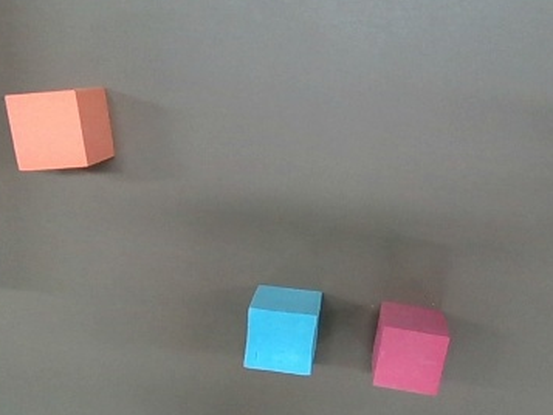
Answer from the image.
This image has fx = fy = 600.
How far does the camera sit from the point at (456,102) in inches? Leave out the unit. 20.4
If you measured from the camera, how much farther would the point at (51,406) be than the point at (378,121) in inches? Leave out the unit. 4.5
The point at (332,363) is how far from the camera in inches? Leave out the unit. 23.3
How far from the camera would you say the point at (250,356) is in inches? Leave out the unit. 21.1
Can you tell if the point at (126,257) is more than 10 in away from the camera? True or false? true
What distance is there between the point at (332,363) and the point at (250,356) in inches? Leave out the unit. 4.0
